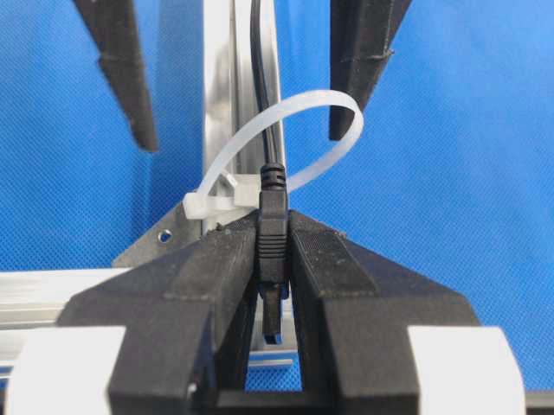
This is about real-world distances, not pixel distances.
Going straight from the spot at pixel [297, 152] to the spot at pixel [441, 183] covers 6.2 cm.
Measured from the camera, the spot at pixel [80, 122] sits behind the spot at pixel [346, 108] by 7.3 cm.
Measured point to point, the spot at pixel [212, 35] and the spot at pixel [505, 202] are 14.0 cm apart.
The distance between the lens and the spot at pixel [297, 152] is 23.3 cm.
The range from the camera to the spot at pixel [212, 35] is 22.7 cm.
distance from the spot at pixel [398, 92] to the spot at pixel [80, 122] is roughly 14.1 cm
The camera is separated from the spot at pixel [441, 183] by 23.1 cm.
